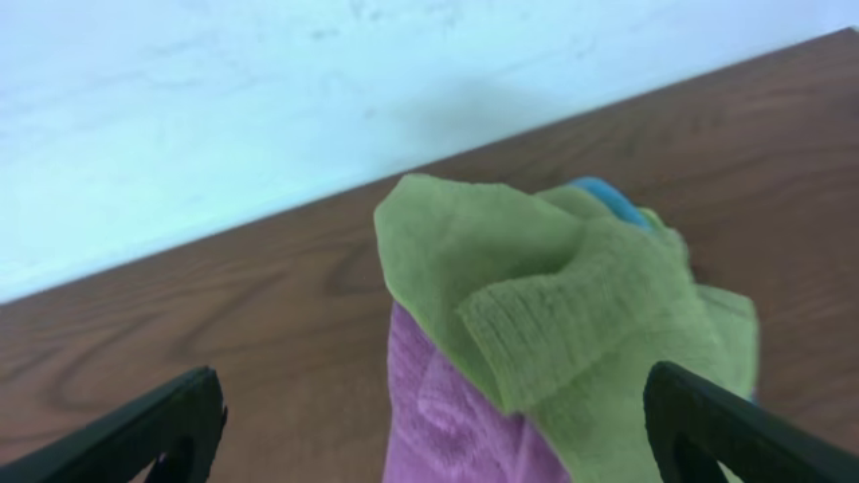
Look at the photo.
Prompt: Along the direction of approach, how far does the purple cloth @ (454, 444) lie ahead of the tips?
(A) 348mm
(B) 101mm
(C) 187mm
(D) 54mm
Response: (B) 101mm

Prompt: Up or down in my own frame, to aim at the purple cloth @ (454, 444)?
(A) up
(B) down
Response: (B) down

Prompt: I need to line up with the purple cloth @ (454, 444). How far sideways, in mm?
Response: Right 15mm.

